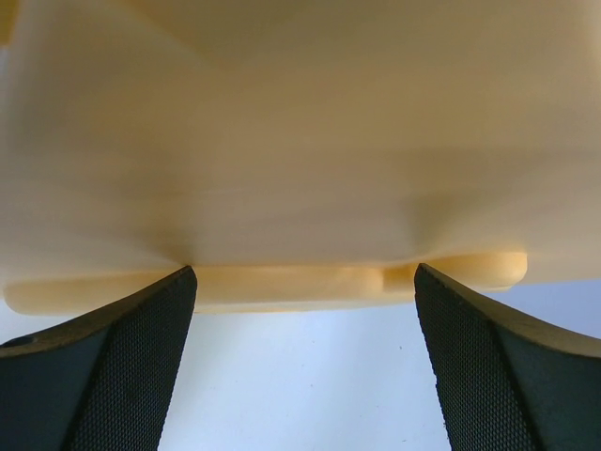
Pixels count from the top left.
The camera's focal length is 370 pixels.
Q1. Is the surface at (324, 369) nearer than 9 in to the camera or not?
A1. no

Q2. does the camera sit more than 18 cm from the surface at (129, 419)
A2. no

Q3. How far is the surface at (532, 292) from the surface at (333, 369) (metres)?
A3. Straight line: 0.482 m.

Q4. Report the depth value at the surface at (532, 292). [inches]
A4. Close to 28.8 in.

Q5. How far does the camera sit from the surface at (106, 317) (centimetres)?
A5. Maybe 9.8 cm.

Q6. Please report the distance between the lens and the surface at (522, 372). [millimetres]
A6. Its depth is about 68 mm.

